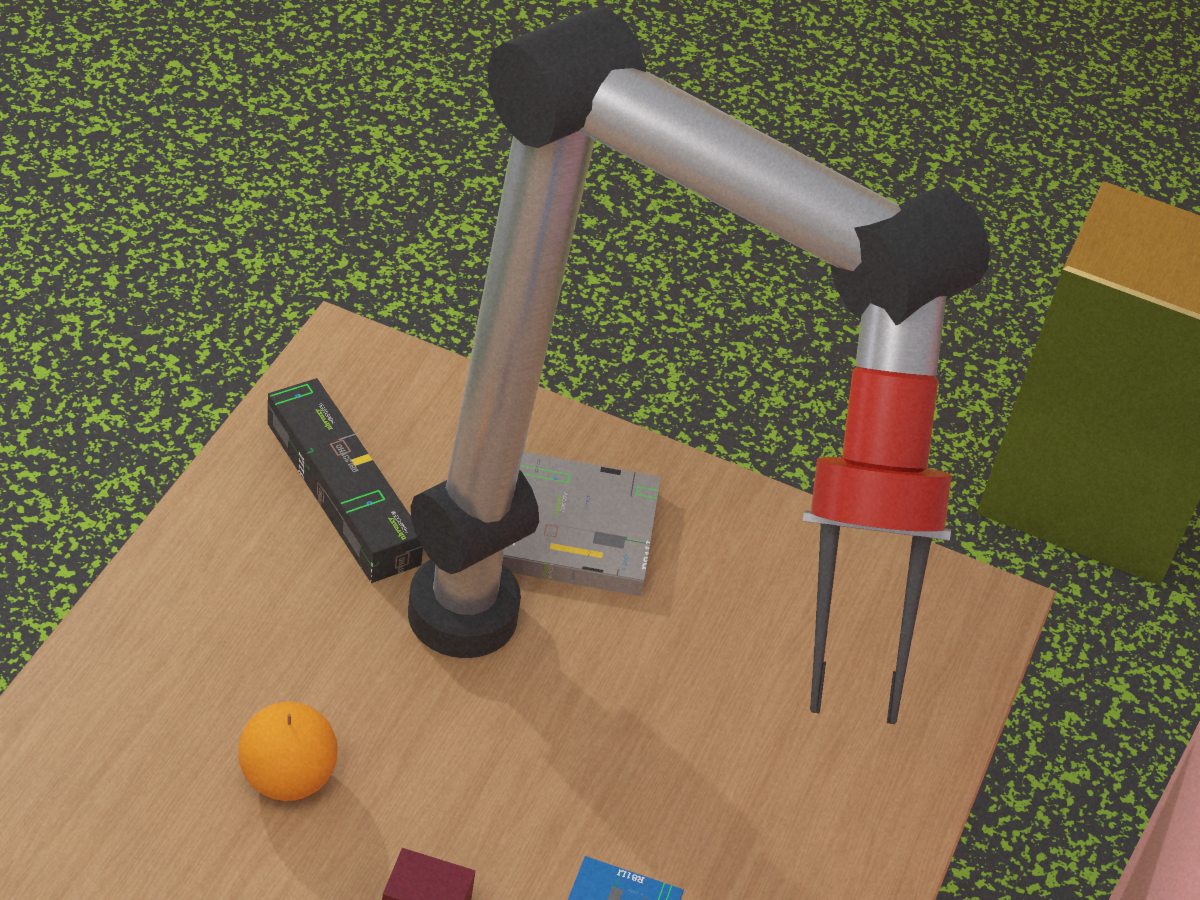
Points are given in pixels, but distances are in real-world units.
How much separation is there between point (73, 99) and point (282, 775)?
6.181ft

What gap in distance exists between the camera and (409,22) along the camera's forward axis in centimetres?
351.6

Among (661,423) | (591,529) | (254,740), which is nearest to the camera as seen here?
(254,740)

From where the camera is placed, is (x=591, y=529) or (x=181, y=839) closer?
(x=181, y=839)

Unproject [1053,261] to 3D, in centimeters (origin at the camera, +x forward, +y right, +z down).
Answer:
(330.3, 65.5, -27.2)

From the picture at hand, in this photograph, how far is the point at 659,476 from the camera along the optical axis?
193.1 centimetres

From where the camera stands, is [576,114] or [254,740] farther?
[254,740]

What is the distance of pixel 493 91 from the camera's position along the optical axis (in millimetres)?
1409

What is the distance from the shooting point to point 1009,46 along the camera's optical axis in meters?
3.662

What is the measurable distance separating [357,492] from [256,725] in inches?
10.34

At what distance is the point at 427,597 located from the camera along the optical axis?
1789mm

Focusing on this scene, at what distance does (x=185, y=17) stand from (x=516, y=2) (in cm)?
51.4

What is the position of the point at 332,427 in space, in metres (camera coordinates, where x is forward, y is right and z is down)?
(1.899, -0.222, -0.019)

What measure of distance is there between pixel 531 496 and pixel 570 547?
0.149 meters

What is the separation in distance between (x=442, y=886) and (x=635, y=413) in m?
1.433

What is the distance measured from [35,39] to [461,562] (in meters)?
1.952

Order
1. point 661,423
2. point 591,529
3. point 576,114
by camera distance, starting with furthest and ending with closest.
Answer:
point 661,423 > point 591,529 > point 576,114

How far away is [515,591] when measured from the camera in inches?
71.04

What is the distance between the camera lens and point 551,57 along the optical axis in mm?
1366

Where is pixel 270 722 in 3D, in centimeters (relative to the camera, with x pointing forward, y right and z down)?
(165.2, -23.8, 19.7)

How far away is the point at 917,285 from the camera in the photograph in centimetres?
137.8

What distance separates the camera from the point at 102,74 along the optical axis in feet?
10.955
